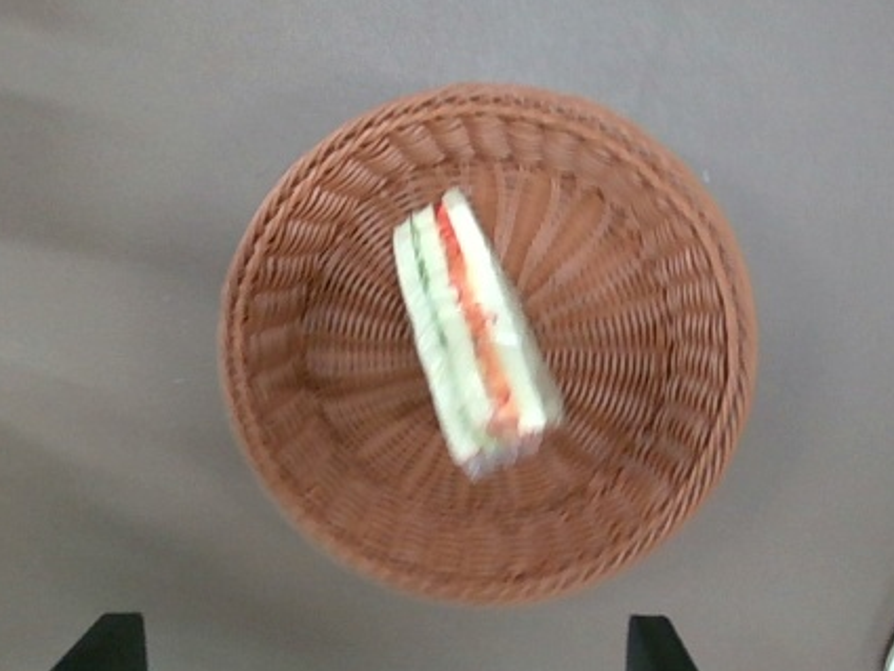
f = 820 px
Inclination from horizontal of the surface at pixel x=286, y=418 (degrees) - 57 degrees
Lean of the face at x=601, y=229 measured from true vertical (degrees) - 86 degrees
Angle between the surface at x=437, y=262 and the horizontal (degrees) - 51 degrees
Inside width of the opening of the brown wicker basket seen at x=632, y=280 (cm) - 27.5 cm
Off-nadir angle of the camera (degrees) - 13 degrees
